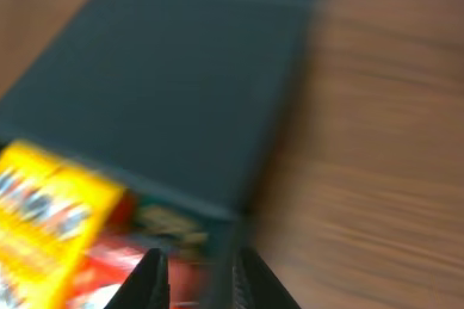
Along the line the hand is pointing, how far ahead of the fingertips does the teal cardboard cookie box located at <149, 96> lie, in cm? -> Approximately 19.0 cm.
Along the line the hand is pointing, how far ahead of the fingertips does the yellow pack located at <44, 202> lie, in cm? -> Approximately 14.1 cm.
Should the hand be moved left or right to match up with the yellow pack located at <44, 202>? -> Left.
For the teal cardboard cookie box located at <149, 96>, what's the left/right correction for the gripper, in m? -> Left: 0.034 m.
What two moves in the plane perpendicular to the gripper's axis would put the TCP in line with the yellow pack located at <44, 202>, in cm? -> Left: 10.1 cm and down: 7.6 cm.
